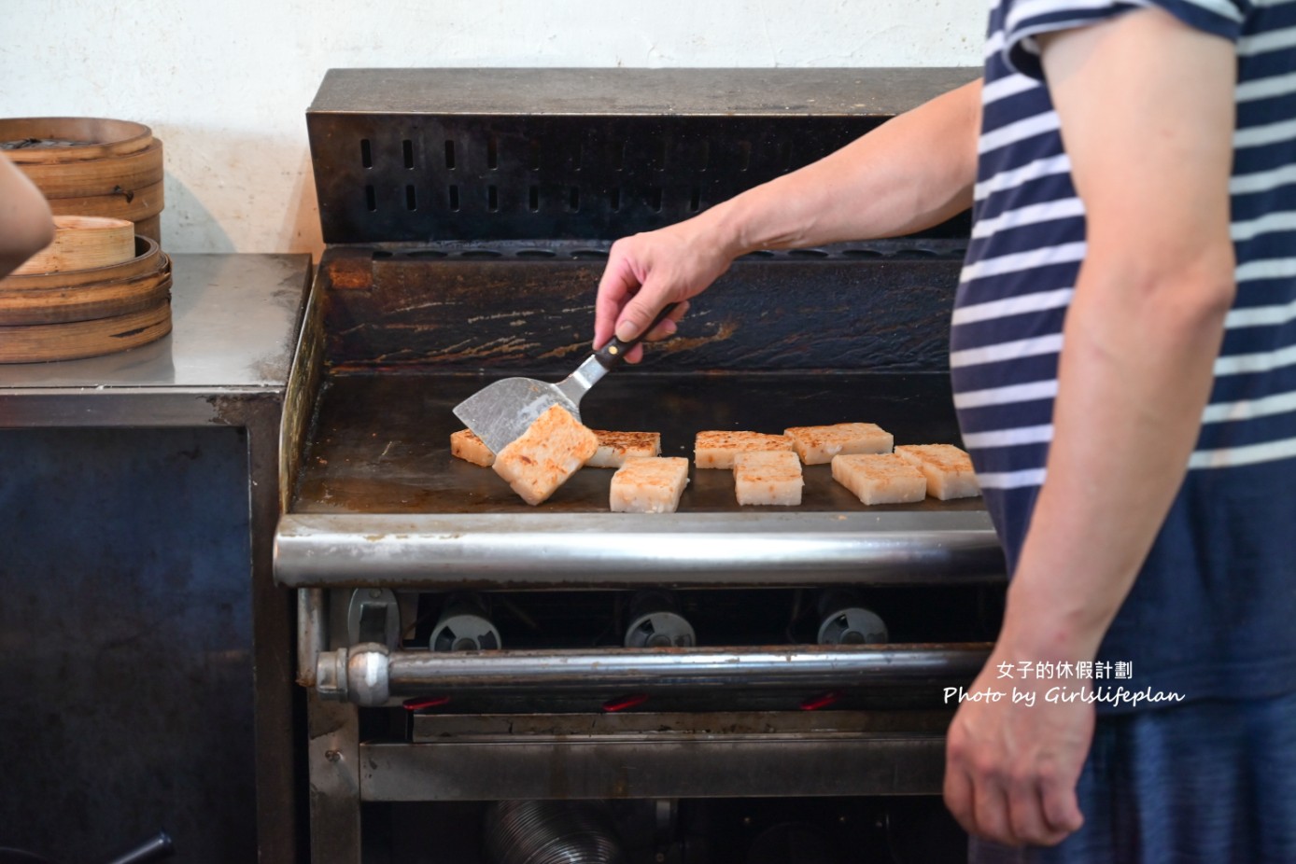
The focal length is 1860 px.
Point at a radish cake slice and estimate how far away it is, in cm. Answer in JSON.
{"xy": [838, 440], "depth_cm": 160.9}
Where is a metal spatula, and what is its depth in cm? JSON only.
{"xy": [538, 397], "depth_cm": 159.9}
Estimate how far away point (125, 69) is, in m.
1.95
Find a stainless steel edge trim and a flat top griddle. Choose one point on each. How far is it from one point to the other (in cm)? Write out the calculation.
Stainless steel edge trim: at (633, 548), depth ≈ 143.0 cm
Flat top griddle: at (421, 473), depth ≈ 156.5 cm
Gap in the image plane ≈ 18.7 cm
Depth gap = 156.5 − 143.0 = 13.5 cm
Straight-line distance = √(gap in the image plane² + depth gap²) = √(18.7² + 13.5²) = 23.1 cm
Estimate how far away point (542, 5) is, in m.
1.95
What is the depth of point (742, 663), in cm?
142.1
